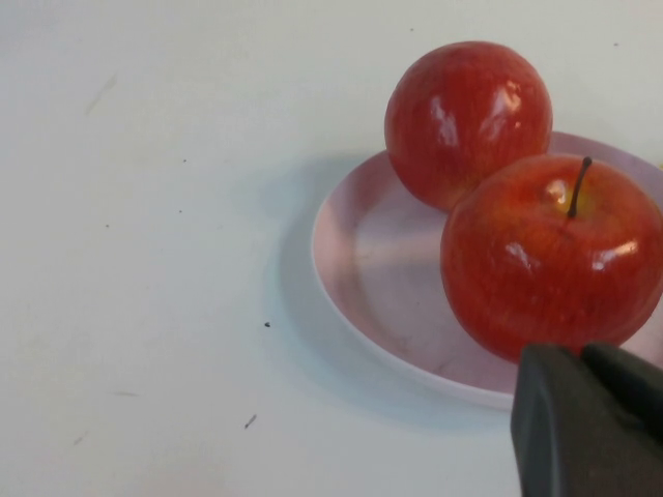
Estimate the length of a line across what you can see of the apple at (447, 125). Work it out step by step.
Actual size: about 7.4 cm
Edges: (391, 160), (536, 72)
Apparent size = sqrt((536 - 391)^2 + (160 - 72)^2) = 170 px
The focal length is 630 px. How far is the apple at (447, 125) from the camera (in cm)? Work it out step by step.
Distance = focal length * actual size / apparent size = 630 * 7.4 / 170 = 27.4 cm
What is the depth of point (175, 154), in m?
0.403
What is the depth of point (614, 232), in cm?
20.9
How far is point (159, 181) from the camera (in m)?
0.382
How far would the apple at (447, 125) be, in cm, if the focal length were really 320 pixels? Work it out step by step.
Distance = focal length * actual size / apparent size = 320 * 7.4 / 170 = 13.9 cm
